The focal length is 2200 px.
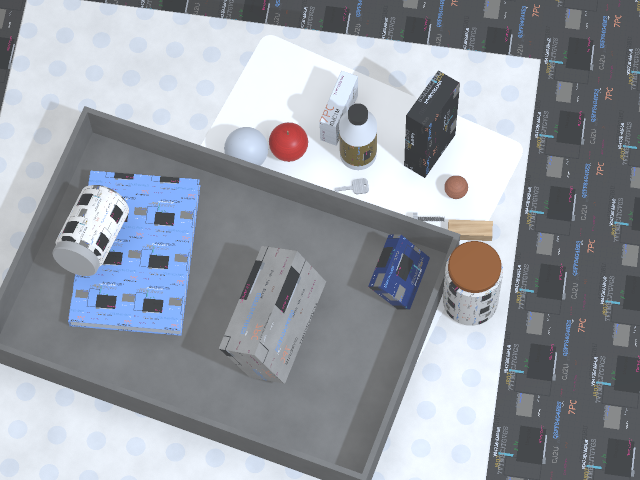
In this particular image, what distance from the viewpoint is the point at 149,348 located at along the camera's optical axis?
127.95 inches

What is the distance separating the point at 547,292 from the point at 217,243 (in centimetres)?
109.2

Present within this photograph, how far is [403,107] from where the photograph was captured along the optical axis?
3.394 m

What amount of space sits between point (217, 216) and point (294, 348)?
0.258 metres

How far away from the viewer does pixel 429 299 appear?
3194 mm

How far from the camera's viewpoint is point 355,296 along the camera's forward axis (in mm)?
3275

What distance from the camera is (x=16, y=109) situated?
340.6 centimetres

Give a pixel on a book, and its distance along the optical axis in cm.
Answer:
(142, 258), 328.1 cm

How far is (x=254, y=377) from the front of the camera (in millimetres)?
3221

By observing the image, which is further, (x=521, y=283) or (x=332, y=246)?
(x=521, y=283)

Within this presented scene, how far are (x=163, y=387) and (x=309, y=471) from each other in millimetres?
253

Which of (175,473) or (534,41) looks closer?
(175,473)

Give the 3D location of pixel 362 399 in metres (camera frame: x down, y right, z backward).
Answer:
(0.232, 0.062, -3.214)

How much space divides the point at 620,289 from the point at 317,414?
118.2cm

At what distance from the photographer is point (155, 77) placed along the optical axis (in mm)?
3422

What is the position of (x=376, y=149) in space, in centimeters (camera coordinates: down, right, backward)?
(-13.7, 8.6, -333.9)

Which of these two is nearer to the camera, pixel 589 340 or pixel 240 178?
pixel 240 178

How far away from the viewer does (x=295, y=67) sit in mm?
3424

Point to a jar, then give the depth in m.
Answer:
[90,230], 3.207 m
